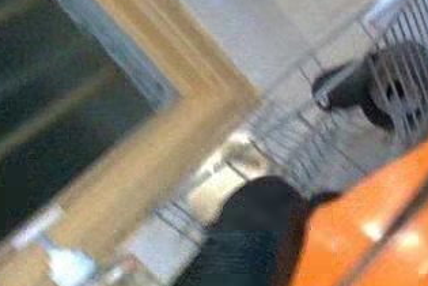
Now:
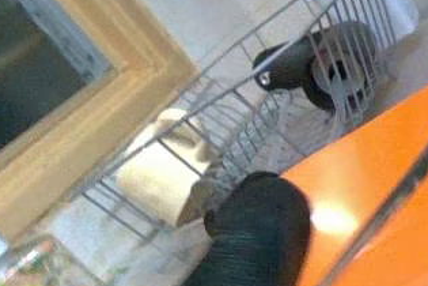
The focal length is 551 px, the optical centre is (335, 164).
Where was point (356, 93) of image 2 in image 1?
[414, 111]
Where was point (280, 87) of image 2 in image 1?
[339, 108]
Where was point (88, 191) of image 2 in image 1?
[163, 212]
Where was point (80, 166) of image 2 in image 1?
[155, 189]
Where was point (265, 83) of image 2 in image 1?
[324, 104]
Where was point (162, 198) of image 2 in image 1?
hidden
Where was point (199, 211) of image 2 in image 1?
hidden
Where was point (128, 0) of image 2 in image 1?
[193, 31]
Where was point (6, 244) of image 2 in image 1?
[93, 263]
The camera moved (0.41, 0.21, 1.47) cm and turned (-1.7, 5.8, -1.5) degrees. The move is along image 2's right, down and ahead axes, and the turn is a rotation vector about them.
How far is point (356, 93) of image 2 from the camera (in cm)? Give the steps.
In image 1: (414, 111)
Lens distortion: small
With the camera's turn undone = (414, 111) rotated by (1.7, -5.8, 1.5) degrees = (359, 96)
Parallax in x = 359 − 356 = 3 px, too small to triangulate
Depth by eye ≈ 52.2 cm
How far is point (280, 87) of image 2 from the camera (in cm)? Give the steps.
In image 1: (339, 108)
Lens distortion: small
With the camera's turn undone = (339, 108) rotated by (1.7, -5.8, 1.5) degrees = (285, 91)
Parallax in x = 285 − 280 = 5 px, too small to triangulate
Depth by eye ≈ 62.0 cm
